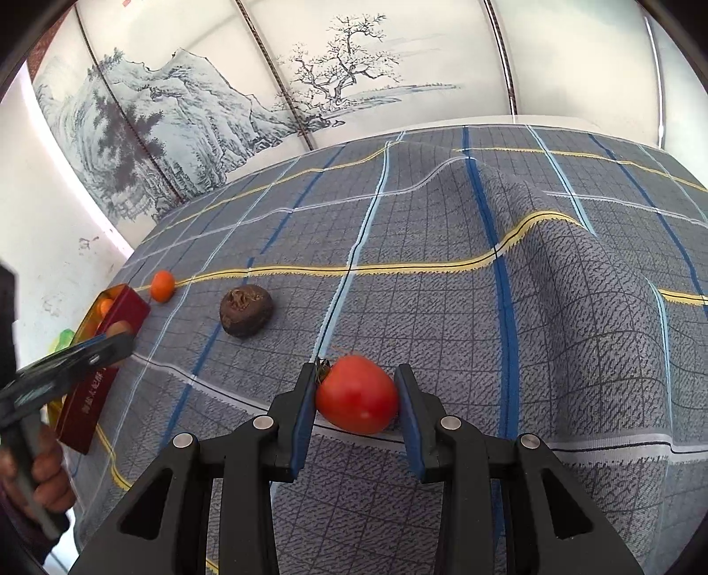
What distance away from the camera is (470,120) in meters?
0.359

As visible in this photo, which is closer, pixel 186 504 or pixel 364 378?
pixel 186 504

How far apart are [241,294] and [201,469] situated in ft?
0.447

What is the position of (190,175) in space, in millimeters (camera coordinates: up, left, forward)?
(384, 512, 667)

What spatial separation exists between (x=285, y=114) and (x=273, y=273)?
0.538 m

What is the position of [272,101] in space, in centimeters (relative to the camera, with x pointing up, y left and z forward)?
(47.8, 19.9, 50.7)

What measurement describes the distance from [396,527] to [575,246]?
0.141 metres

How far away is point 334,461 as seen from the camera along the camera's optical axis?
11.0cm

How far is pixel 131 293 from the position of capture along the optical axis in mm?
263

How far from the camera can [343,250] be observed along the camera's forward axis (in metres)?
0.214

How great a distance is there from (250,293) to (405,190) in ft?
0.558

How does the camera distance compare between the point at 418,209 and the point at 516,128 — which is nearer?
the point at 418,209

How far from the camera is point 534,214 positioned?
0.375 feet

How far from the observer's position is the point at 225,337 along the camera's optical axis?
194 mm

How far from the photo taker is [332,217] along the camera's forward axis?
0.838 feet

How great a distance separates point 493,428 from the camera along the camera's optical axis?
9.6 centimetres

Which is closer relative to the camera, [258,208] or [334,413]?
[334,413]

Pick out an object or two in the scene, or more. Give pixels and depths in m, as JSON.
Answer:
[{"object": "glossy red tomato", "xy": [357, 395], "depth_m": 0.098}, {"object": "small orange tangerine", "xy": [162, 285], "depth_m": 0.266}, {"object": "dark wrinkled fruit", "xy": [246, 311], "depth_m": 0.175}]
